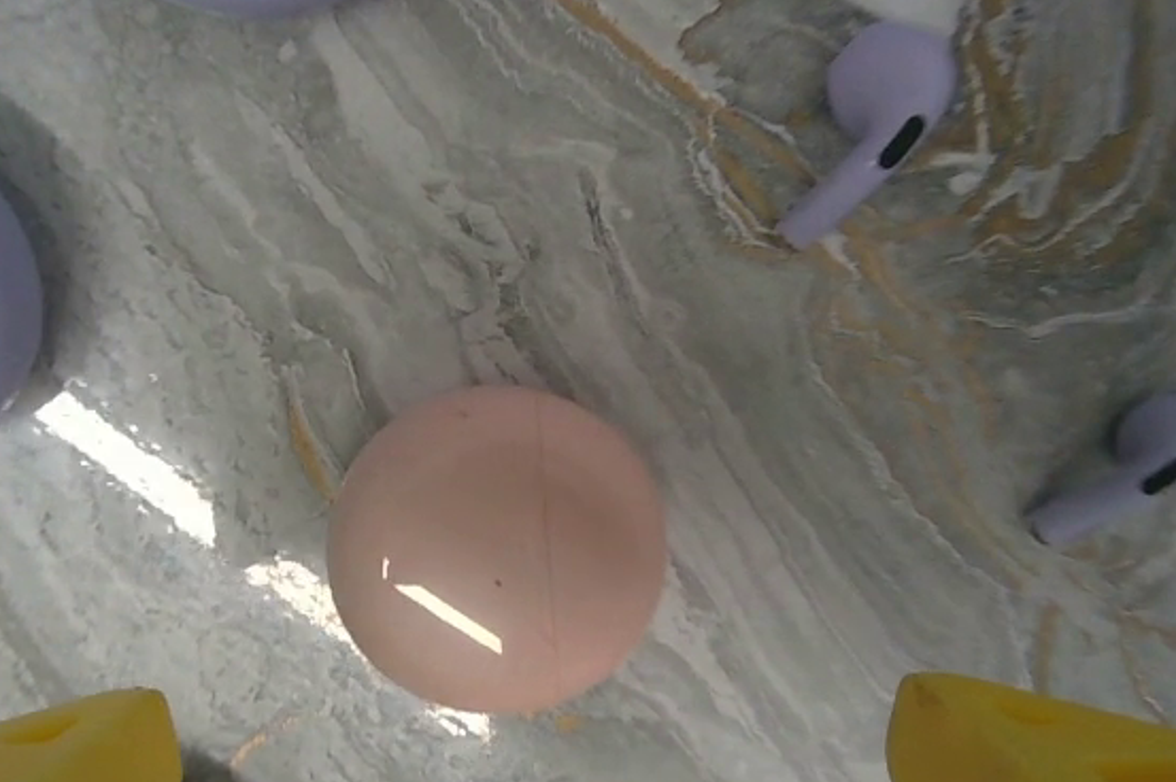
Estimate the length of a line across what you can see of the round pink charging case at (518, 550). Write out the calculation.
Physical size ≈ 5.0 cm
Edge pixels: (326, 550), (668, 550)
Size in pixels = 668 - 326 = 342 px
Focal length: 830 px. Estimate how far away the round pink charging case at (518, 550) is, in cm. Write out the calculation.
Depth = focal length × physical size / size in pixels = 830 × 5.0 / 342 = 12.1 cm
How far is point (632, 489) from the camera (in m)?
0.118
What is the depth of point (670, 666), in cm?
14.2
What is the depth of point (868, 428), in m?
0.134
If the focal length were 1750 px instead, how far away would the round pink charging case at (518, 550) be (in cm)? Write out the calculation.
Depth = focal length × physical size / size in pixels = 1750 × 5.0 / 342 = 25.6 cm
